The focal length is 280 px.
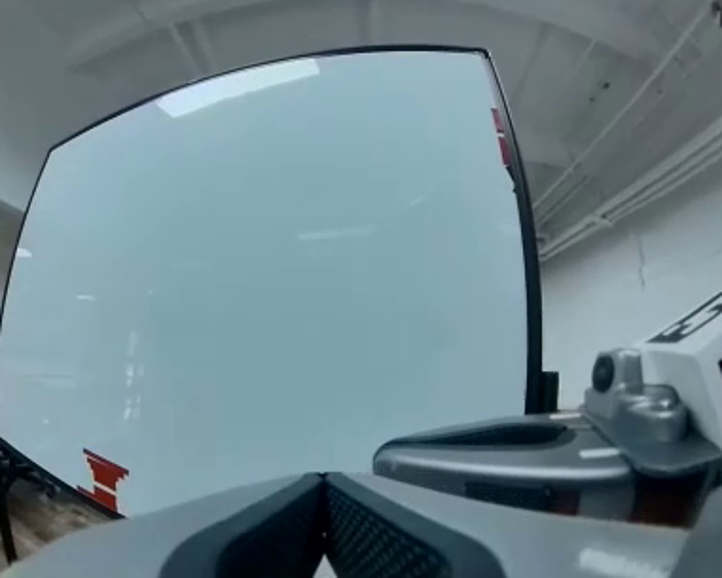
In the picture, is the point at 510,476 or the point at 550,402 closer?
the point at 510,476

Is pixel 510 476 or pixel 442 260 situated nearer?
pixel 510 476

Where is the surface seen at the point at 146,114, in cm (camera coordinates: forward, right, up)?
(45.8, -42.6, 38.4)

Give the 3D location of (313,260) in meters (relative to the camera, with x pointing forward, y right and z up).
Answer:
(0.369, -0.061, 0.038)

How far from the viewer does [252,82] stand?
0.452m

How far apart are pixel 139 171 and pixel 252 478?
558mm

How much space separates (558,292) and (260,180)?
166.86 inches

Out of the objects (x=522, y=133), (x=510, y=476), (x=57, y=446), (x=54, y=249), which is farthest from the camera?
(x=522, y=133)

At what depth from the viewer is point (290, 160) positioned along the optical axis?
0.406 m

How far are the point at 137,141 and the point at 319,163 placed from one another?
395mm

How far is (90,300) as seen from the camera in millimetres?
366

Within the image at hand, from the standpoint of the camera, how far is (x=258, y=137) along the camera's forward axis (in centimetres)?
41.9

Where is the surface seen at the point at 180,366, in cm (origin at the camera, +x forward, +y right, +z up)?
(33.9, -25.0, -10.6)

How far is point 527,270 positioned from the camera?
1.169ft

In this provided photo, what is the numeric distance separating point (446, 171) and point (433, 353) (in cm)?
24.9

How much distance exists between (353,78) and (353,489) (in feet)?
1.825

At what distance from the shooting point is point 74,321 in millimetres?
357

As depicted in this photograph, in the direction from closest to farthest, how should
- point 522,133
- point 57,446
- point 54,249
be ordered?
1. point 57,446
2. point 54,249
3. point 522,133

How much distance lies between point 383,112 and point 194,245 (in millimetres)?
353

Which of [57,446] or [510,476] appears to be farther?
[57,446]

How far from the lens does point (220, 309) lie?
1.171ft

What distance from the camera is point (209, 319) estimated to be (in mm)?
354

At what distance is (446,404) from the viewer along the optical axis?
32.4 cm
